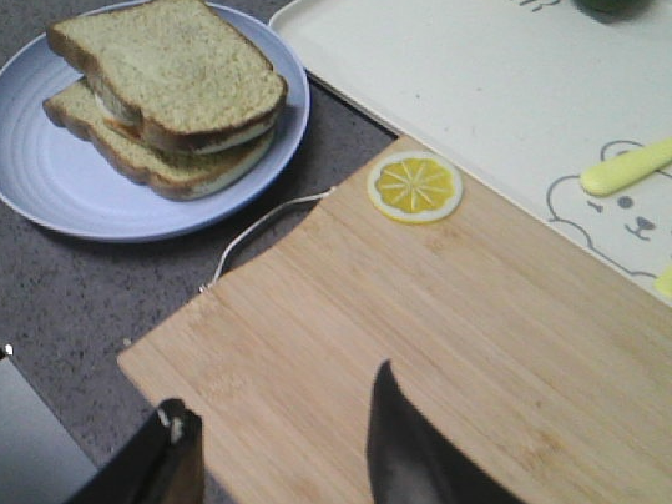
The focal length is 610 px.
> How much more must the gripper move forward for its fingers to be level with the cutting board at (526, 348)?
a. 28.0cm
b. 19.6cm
b. 19.6cm
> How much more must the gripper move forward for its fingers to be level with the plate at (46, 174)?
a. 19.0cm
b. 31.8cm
b. 31.8cm
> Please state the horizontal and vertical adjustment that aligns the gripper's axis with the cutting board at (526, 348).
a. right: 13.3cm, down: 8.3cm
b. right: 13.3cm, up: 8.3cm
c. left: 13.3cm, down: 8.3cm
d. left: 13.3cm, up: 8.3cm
a. right: 13.3cm, down: 8.3cm
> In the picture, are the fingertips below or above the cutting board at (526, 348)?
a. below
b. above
a. below
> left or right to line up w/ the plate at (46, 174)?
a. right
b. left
b. left
